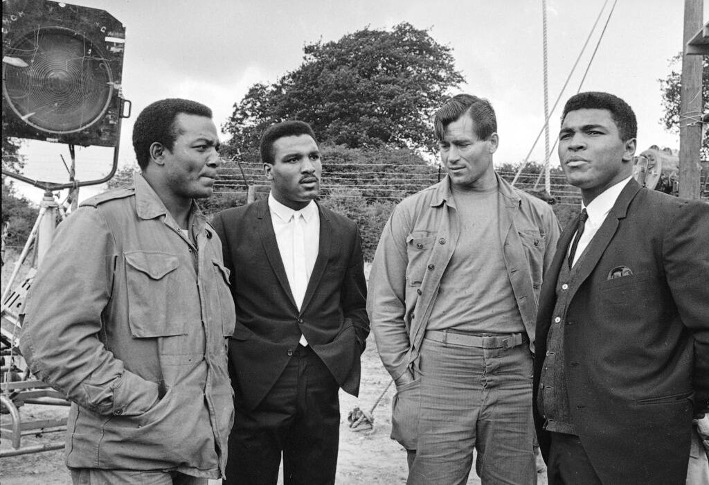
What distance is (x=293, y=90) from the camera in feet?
100

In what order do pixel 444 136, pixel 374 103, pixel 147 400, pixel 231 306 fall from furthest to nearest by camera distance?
pixel 374 103, pixel 444 136, pixel 231 306, pixel 147 400

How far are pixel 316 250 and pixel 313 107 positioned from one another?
27569mm

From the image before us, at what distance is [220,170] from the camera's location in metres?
19.1

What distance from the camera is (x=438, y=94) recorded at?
30484mm

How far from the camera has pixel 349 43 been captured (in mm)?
31672

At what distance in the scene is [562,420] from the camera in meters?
2.43

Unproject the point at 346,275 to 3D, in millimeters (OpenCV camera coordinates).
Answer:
(-44, 180, 3447)

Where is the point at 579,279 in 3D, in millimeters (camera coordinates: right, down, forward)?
(842, 138, 2354)

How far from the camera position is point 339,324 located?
329 centimetres

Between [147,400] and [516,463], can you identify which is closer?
[147,400]

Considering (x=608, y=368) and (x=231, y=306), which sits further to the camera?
(x=231, y=306)

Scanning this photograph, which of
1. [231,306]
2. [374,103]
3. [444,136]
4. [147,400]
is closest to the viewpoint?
[147,400]

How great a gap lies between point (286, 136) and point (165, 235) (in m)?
1.24

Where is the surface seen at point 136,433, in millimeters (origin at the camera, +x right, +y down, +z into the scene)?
(-713, 625, 2062)

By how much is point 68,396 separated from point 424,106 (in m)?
28.7

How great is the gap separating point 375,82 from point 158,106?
2788 centimetres

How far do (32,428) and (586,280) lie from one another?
4.49m

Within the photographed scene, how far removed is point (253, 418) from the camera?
305 cm

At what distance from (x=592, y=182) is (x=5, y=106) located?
3.99 meters

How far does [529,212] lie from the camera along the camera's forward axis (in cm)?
314

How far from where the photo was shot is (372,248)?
14.1 meters

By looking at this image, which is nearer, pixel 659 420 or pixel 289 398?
pixel 659 420
